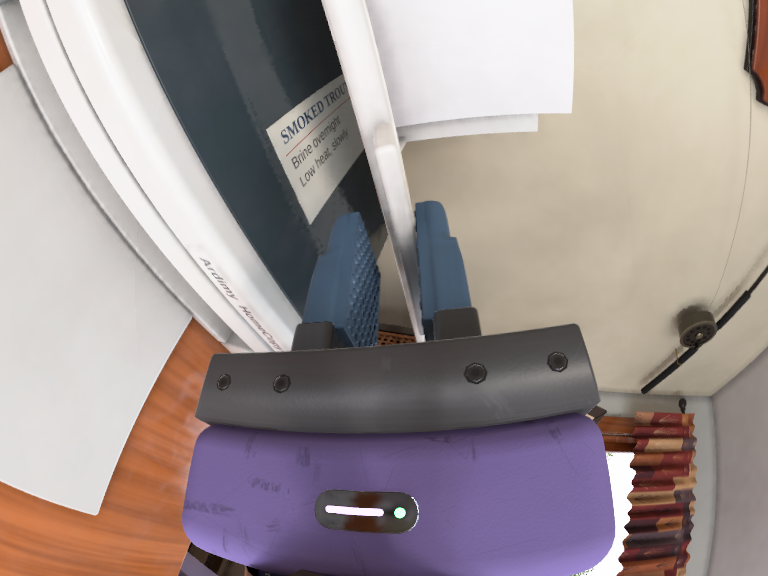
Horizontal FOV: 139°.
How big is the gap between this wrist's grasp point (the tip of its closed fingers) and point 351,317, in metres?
0.049

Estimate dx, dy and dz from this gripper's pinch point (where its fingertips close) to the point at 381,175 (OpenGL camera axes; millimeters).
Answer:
(-6, 14, 41)

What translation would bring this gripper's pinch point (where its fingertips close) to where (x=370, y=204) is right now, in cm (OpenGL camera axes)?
(-1.8, 6.5, -17.9)

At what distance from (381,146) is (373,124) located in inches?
0.81

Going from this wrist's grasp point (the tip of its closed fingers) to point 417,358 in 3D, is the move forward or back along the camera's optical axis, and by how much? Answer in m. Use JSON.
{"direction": "back", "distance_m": 0.064}

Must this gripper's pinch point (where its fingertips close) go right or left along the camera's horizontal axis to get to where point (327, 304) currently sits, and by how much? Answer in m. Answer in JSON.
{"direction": "left", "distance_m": 0.021}

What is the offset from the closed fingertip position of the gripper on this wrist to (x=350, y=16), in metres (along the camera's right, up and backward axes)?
(-0.015, 0.060, 0.062)

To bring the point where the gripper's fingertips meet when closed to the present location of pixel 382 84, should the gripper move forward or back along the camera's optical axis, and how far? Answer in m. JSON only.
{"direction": "back", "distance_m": 0.042}

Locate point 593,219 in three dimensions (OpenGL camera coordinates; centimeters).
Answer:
(46.8, 15.3, -59.0)

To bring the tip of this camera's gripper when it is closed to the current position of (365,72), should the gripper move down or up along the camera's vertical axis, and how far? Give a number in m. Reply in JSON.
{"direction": "up", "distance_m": 0.048}

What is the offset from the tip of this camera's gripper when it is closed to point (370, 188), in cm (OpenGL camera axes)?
(-1.8, 8.0, -17.5)

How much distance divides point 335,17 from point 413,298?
10.9 cm

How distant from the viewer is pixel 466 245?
2.568ft

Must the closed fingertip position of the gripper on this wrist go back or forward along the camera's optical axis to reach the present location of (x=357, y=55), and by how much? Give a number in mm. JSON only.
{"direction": "back", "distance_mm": 52}

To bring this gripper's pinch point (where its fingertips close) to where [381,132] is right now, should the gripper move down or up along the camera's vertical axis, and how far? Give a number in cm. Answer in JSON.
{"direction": "up", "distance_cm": 2.9}

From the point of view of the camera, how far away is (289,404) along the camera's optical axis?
6.5 centimetres

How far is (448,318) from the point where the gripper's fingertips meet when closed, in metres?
0.060

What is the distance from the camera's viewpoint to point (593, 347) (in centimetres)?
91.8

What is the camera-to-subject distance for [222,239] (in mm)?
148
